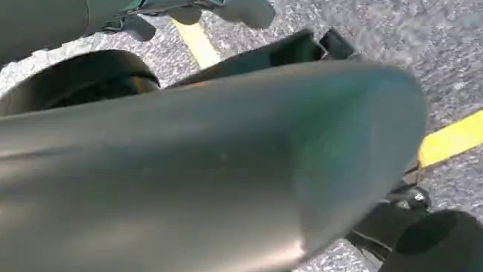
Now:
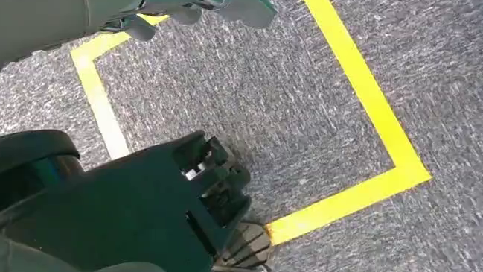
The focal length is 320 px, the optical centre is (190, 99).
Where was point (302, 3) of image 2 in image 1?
out of view
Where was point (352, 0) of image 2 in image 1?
out of view
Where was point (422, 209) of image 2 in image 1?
out of view
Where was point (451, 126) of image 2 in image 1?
out of view
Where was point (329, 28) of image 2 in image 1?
out of view
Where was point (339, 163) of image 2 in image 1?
out of view
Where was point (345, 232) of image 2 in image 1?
out of view
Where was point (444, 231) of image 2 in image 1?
out of view
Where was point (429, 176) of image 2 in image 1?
out of view
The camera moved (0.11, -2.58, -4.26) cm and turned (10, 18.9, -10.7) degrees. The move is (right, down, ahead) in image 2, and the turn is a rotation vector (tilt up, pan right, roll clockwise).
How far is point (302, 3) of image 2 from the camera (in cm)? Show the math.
Match in image 1: out of view, so can't triangulate
Estimated depth ≈ 61.4 cm
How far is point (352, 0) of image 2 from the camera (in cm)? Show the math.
Match in image 1: out of view, so can't triangulate
Estimated depth ≈ 59.6 cm
